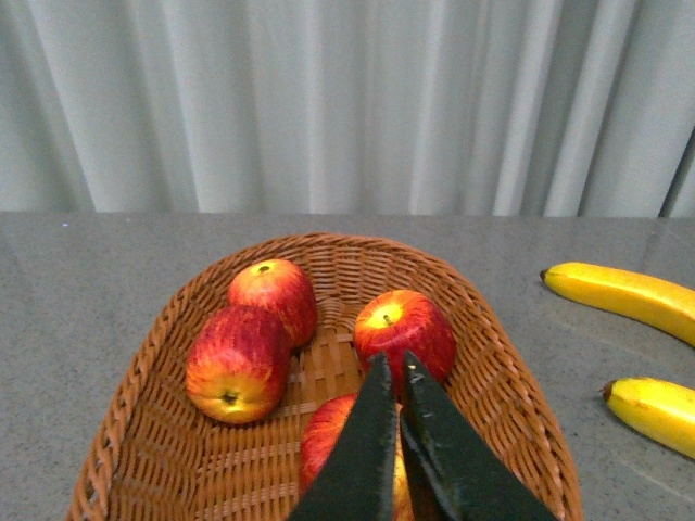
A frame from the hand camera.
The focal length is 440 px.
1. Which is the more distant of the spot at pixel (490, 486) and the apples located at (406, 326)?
the apples located at (406, 326)
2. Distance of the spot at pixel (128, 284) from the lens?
approximately 46.1 centimeters
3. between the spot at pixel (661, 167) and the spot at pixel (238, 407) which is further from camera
the spot at pixel (661, 167)
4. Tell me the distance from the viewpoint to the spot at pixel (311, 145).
approximately 56.5 centimeters
